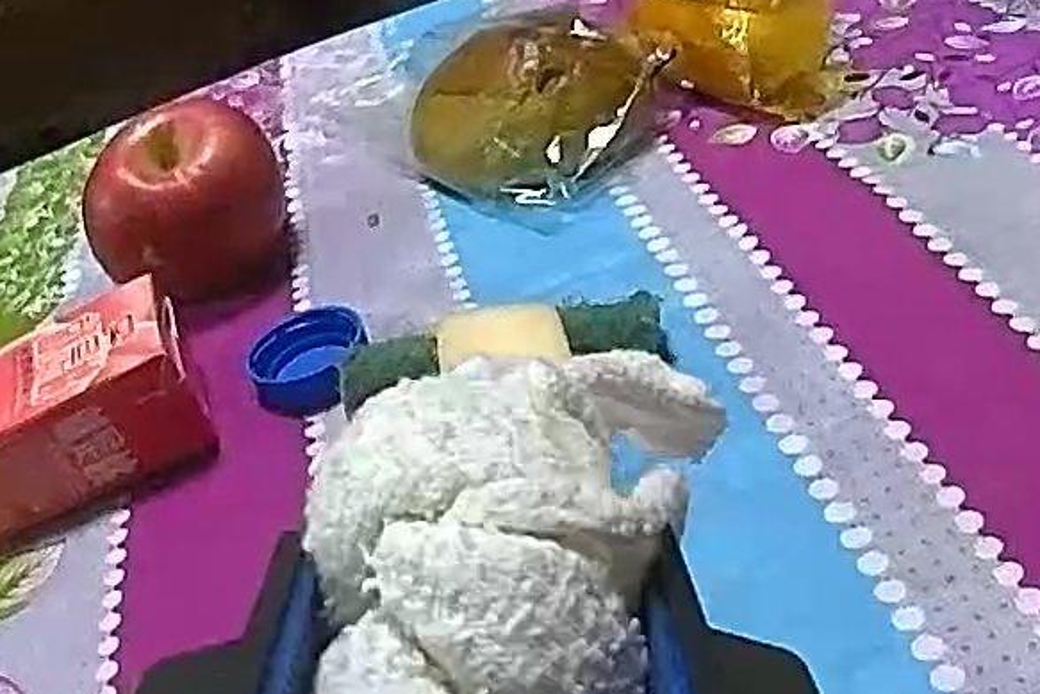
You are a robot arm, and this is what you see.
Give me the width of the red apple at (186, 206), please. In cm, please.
Just about 7.7 cm.

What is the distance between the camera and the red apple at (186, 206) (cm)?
It's roughly 38.9 cm from the lens.

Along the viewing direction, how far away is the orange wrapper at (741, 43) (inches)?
It's about 16.0 in away.

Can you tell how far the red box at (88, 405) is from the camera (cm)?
31.6 cm or so.

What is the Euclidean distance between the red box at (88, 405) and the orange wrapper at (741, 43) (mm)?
Somewhere around 270 mm.

